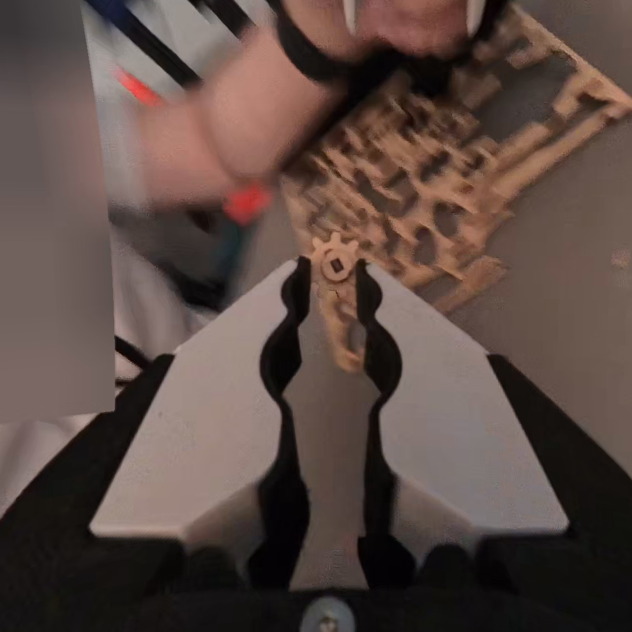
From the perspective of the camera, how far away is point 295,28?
0.832 ft

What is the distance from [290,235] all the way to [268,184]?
0.301 feet

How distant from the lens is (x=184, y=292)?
530 millimetres

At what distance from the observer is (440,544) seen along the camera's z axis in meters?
0.06

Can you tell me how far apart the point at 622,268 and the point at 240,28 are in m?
0.98

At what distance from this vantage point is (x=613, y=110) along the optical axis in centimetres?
19.8

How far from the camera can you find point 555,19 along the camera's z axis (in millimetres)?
260

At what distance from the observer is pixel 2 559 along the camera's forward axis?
63 millimetres

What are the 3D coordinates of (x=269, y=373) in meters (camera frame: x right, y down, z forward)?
(-0.009, 0.011, 0.095)

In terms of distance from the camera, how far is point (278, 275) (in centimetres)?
12.3

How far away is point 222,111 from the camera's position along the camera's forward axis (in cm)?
37.3

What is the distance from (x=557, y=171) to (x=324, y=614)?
0.726 feet

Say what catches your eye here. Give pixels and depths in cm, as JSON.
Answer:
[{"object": "small pale wooden gear", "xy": [334, 257], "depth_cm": 15.4}, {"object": "punched-out wooden parts sheet", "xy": [441, 167], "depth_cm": 26.3}]

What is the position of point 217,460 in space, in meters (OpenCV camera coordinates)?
(-0.015, 0.022, 0.075)
